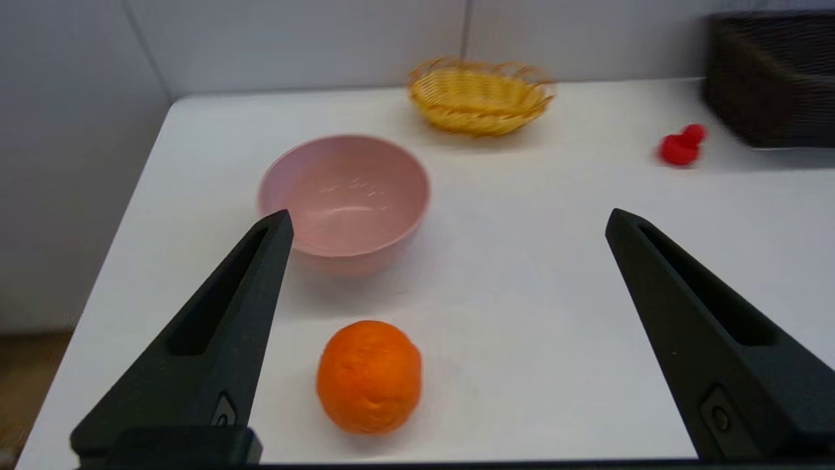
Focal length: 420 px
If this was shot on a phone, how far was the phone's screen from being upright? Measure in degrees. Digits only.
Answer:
50
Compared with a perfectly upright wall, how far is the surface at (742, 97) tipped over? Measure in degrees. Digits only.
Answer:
15
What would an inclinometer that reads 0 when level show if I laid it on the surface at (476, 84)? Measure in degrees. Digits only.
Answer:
49
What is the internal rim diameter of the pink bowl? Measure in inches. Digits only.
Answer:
5.7
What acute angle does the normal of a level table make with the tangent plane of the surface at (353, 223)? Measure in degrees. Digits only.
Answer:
83
